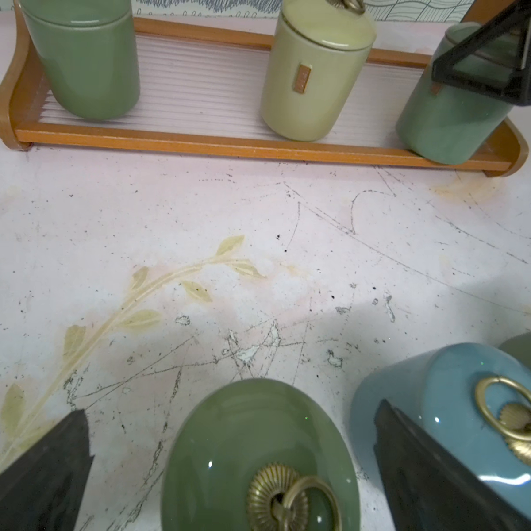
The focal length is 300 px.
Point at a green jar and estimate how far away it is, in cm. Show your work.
Pixel: (82, 32)
Endpoints: (41, 61), (136, 52)
Span in the image = √((136 - 41)² + (61 - 52)²) = 95 px
Real span ≈ 7.0 cm
Depth = focal length × real span / span in the image = 300 × 7.0 / 95 = 22.1 cm
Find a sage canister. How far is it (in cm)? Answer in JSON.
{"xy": [324, 39], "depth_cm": 21.7}
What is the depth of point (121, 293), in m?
0.213
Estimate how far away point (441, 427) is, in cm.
12.6
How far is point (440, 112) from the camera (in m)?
0.260
